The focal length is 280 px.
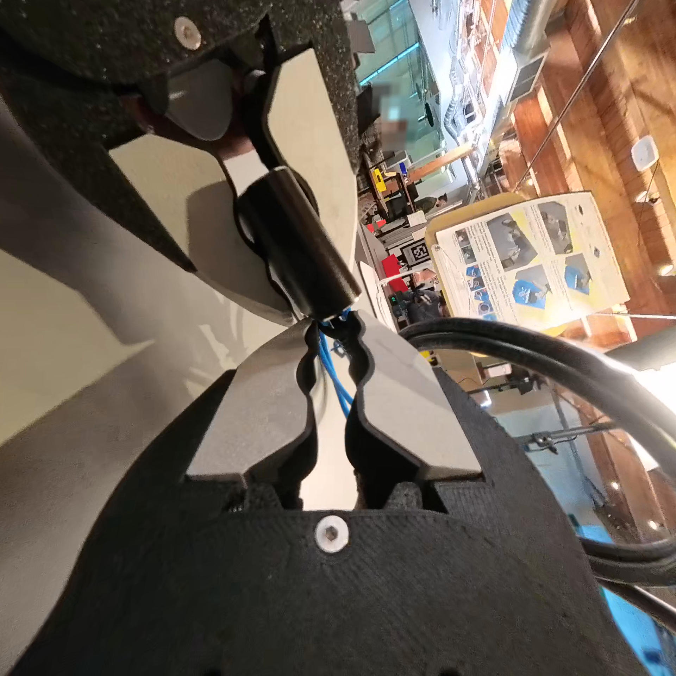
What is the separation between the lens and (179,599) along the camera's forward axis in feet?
0.140

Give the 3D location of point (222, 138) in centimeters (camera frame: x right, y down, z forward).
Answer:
(-5.1, -8.8, 12.5)

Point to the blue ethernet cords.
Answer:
[335, 380]

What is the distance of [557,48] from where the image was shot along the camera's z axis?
11.847ft

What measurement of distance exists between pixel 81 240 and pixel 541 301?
0.744 m

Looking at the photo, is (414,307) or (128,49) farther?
(414,307)

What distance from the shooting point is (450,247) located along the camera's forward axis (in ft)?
2.130

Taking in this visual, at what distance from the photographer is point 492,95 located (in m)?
4.149

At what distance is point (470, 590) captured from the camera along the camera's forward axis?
0.143 feet

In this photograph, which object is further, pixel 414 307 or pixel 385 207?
pixel 385 207

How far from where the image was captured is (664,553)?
0.256 ft

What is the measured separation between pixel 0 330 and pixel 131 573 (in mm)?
99

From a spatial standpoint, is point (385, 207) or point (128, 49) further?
point (385, 207)

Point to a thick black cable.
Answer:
(530,351)

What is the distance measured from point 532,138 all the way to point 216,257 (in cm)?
655.8

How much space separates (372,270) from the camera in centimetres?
70.2

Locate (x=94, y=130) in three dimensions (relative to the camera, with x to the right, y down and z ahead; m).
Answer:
(-0.066, -0.056, 0.077)

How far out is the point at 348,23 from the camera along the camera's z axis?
90.63 inches

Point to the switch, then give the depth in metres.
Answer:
[296,256], 0.098 metres

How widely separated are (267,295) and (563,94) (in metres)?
5.531
